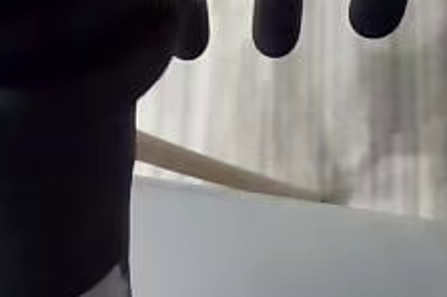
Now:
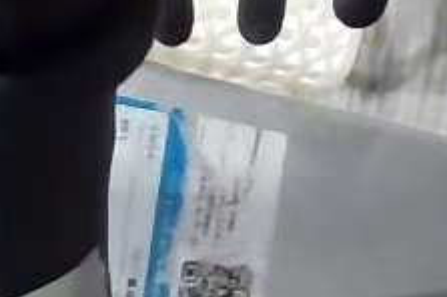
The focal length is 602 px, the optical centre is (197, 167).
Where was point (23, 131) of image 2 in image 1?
on the gripper
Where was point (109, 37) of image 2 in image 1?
on the gripper
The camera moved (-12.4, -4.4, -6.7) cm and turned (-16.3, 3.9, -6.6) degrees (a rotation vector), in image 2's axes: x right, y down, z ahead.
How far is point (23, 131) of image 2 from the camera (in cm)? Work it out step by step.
In image 1: it moves with the camera, so can't triangulate
Depth by eye ≈ 5.3 cm
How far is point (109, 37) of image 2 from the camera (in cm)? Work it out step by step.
In image 1: it moves with the camera, so can't triangulate
Depth by eye ≈ 5.6 cm
